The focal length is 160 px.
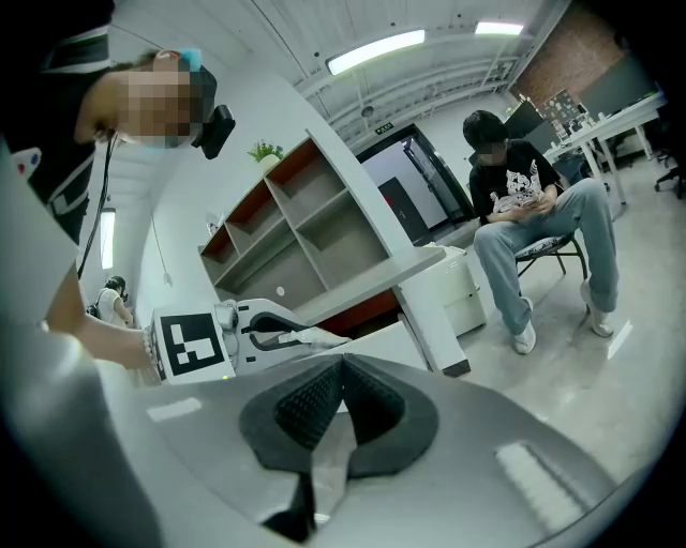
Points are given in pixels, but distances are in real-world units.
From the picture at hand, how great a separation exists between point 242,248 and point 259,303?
0.626 metres

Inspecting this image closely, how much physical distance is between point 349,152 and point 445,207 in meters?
3.955

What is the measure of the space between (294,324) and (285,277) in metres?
0.590

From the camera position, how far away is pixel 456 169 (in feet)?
8.233

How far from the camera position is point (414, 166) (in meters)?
3.540

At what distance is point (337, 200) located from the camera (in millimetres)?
548

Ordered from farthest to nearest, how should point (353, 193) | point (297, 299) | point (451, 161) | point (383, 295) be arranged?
point (451, 161), point (297, 299), point (353, 193), point (383, 295)

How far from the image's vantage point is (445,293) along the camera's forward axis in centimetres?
83.6

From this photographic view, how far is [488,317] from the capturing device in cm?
86.9

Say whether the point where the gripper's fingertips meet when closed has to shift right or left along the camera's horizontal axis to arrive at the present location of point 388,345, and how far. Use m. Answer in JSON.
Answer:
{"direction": "right", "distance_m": 0.070}

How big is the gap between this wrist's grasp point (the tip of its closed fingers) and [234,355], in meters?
0.148

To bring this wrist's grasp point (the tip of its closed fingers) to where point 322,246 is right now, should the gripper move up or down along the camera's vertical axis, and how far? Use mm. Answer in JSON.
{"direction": "up", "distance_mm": 163}

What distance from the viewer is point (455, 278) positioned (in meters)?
0.804

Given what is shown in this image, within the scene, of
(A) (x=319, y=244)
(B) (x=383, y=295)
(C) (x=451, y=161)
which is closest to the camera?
(B) (x=383, y=295)

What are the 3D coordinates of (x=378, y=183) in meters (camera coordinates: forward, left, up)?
(3.868, -0.967, 2.301)

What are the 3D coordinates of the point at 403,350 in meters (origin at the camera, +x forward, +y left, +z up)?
(0.201, -0.085, -0.108)

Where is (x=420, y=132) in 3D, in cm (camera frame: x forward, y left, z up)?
(254.2, -163.5, 289.7)

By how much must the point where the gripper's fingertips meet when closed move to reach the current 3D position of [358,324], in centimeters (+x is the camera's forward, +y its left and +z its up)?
(19.6, -3.9, -5.0)

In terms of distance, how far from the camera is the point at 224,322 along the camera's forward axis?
168 millimetres

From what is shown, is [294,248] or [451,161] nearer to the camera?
[294,248]

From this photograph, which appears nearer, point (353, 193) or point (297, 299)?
point (353, 193)

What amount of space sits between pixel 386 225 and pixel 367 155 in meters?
3.452

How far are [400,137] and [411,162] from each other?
0.922 meters

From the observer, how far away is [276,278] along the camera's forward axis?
2.635 feet

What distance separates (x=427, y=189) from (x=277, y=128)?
408.2 cm

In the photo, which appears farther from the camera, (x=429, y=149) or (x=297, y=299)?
(x=429, y=149)

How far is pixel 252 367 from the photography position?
17.3 cm
